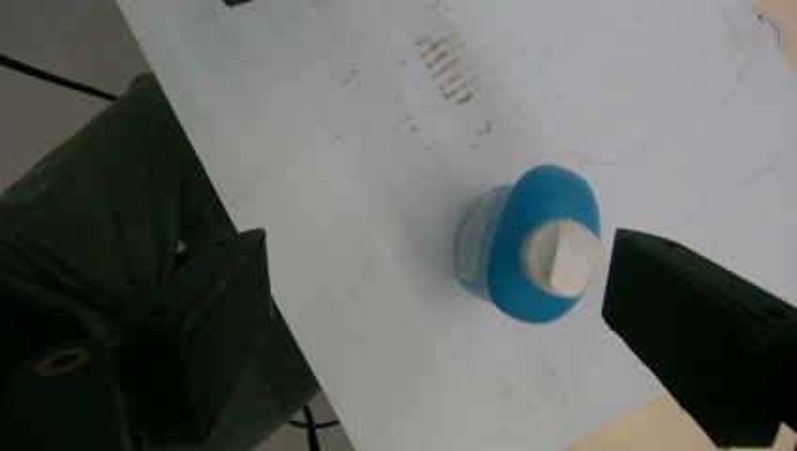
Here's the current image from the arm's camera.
**need distance the bottle at (531, 247) to the white cap at (562, 260)**
0.015 metres.

**For the white cap, is its width over 0.05 metres?**
No.

**At what distance from the camera does the white cap appear?**
0.167 metres.

